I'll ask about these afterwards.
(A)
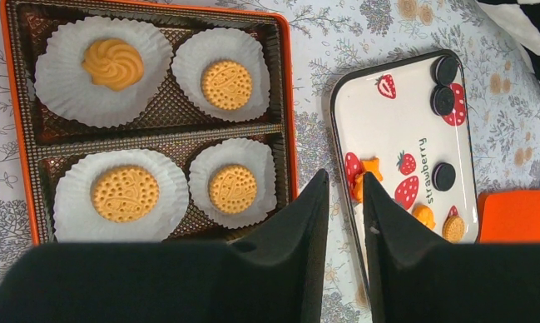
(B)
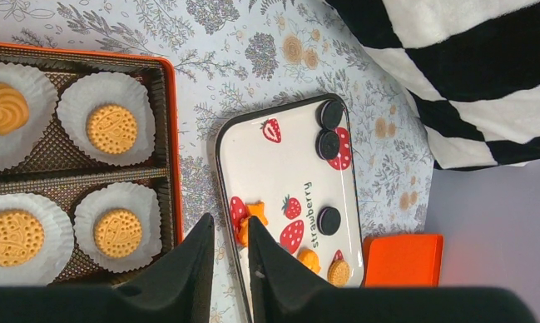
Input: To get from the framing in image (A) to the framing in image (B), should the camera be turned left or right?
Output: Right.
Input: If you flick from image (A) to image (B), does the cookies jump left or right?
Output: Left.
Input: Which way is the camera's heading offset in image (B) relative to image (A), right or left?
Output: Right.
